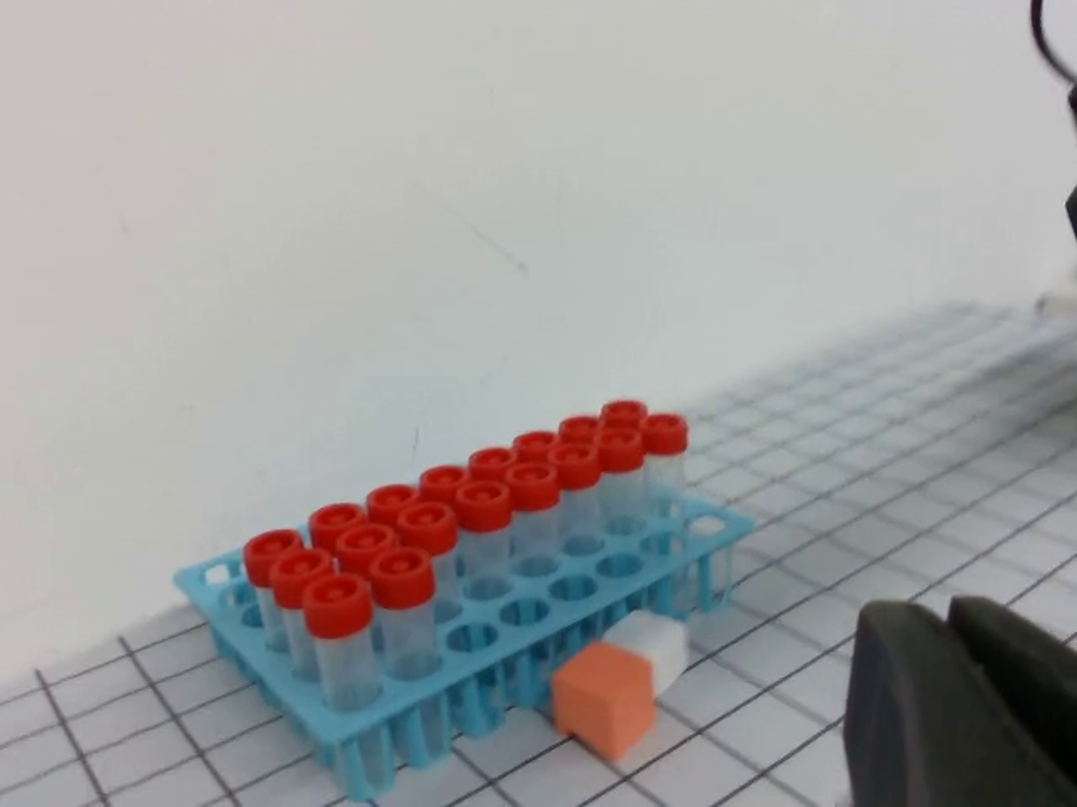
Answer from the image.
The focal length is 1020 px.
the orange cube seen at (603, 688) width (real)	0.06 metres
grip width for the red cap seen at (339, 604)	0.03 metres
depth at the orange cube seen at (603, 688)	0.48 metres
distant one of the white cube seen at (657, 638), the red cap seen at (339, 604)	The white cube
